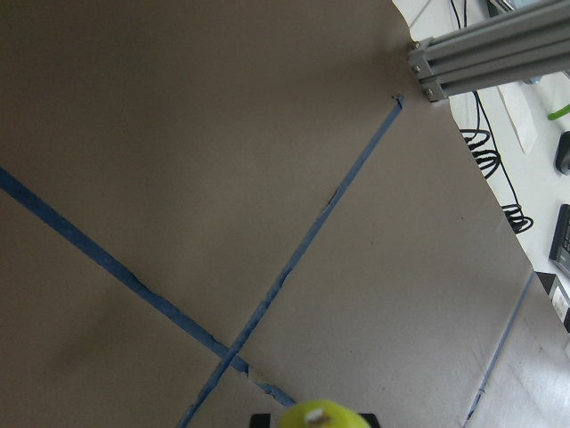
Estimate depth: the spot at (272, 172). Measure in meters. 0.381
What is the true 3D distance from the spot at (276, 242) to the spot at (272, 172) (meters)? 0.065
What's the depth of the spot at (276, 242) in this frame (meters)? 0.386
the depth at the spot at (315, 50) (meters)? 0.404
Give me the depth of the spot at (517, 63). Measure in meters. 0.407
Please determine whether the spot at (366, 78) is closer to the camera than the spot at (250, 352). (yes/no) No.
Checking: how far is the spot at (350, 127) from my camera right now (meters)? 0.434
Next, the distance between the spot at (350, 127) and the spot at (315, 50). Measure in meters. 0.085
